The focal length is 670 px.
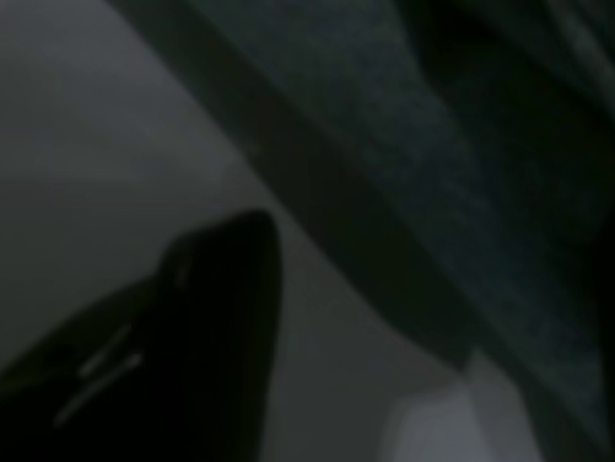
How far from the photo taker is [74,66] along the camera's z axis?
124 millimetres

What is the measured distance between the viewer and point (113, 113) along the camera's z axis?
0.123m

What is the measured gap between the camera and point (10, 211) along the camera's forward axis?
0.384 ft

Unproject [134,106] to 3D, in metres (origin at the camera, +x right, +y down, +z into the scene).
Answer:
(-0.028, -0.020, 0.123)

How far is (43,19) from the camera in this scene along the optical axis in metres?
0.125

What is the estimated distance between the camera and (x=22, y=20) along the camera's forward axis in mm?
124

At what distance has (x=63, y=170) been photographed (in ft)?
0.393

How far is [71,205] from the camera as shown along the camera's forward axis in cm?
11.9

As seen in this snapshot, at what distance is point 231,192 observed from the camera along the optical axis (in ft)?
0.400
